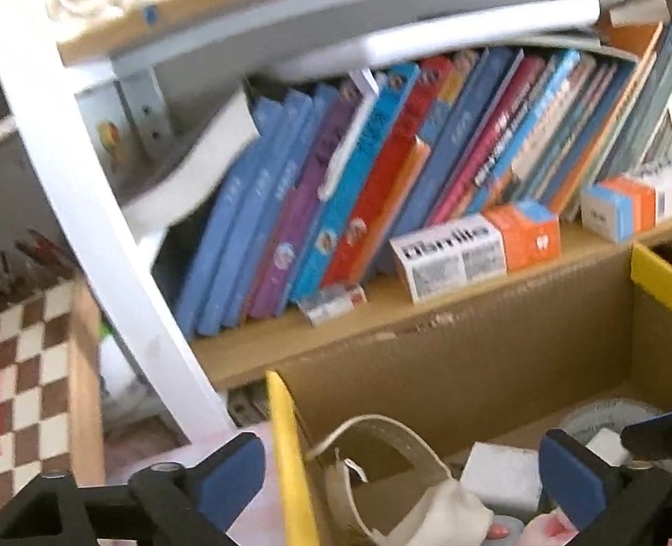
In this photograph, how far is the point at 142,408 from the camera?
487mm

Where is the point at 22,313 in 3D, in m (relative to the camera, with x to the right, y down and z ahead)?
(-0.285, 0.030, 0.401)

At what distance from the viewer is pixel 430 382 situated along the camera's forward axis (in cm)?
29.5

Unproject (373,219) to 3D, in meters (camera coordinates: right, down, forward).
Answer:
(0.032, -0.048, 0.455)

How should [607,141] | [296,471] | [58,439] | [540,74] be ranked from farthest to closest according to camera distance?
[607,141] > [540,74] > [58,439] > [296,471]

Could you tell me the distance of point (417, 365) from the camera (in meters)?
0.29

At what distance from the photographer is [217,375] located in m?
0.43

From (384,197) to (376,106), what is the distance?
8.1 centimetres

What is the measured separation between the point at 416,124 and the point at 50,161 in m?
0.29

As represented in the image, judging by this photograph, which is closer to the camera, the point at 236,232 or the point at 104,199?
the point at 104,199

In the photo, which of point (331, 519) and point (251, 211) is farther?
point (251, 211)

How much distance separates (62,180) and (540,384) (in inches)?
13.71

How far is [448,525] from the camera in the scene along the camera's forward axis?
0.21 metres

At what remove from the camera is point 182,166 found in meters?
0.37

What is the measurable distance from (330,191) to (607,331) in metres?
0.25

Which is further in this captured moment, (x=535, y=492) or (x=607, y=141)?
(x=607, y=141)

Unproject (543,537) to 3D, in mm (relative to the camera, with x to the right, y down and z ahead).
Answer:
(87, 114, 187)

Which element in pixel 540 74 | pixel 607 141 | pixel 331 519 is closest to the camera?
pixel 331 519

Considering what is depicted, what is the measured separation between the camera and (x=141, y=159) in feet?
1.80

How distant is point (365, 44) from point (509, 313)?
17.6 centimetres

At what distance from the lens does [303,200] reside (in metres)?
0.44

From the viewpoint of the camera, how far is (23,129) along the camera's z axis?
29.1 cm

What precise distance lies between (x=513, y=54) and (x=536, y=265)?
0.629ft
